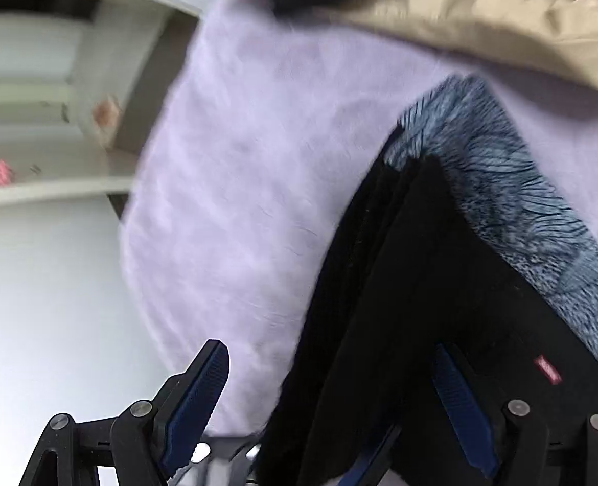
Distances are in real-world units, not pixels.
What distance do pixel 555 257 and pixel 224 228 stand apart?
0.649 feet

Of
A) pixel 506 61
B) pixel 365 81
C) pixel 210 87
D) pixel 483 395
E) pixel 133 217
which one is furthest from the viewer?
pixel 133 217

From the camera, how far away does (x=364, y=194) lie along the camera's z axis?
0.479ft

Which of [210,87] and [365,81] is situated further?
[210,87]

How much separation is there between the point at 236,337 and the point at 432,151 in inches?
7.22

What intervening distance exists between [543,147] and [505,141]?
2.3 centimetres

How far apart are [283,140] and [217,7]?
152mm

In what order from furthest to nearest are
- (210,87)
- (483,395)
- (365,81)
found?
(210,87) > (365,81) > (483,395)

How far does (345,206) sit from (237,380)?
0.547 feet

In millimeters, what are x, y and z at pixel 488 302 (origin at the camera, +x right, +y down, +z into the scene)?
(84, 26, 119)

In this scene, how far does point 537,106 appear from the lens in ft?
0.347

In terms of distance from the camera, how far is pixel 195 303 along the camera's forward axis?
0.249m

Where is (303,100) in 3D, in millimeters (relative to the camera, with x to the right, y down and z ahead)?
(1, -83, 169)

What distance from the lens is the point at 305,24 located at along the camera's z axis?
0.533 ft

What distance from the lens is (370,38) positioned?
0.143 m

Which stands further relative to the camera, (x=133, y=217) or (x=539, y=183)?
(x=133, y=217)

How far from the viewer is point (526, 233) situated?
10.8cm

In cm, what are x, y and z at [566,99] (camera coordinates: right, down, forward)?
(12.4, -7.2, 9.7)

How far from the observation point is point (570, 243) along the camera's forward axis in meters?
0.096

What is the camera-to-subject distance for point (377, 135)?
148 millimetres

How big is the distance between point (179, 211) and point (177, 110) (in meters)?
0.090

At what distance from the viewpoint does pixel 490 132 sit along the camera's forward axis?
11.2 centimetres
